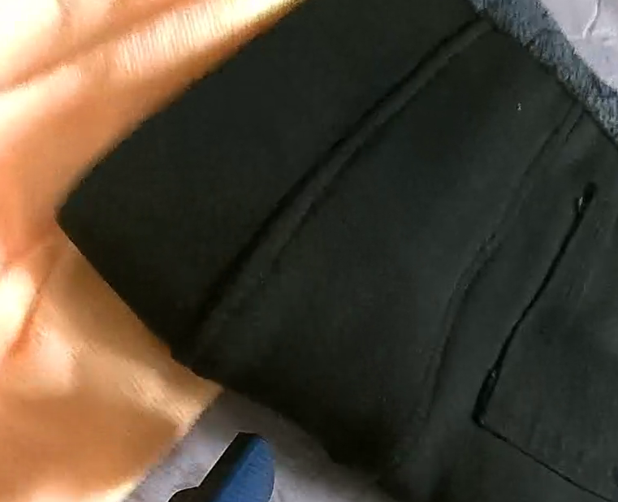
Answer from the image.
What's the distance from my viewpoint to the point at 389,266? Answer in a sentence.

I'd say 152 mm.

What's the distance to the point at 521,447 from the camera position? Tell me briefly.

About 154 mm.

Measure how much further back the point at 611,155 is relative to the point at 47,237. Tell me briefly.

About 40 mm.

What's the z-distance of the point at 143,417 from the camera? Tell me briefly.

138 mm.

I'd like the distance from the camera to the point at 523,404. Answer in a sentence.

The camera is 157 mm from the point at 523,404.

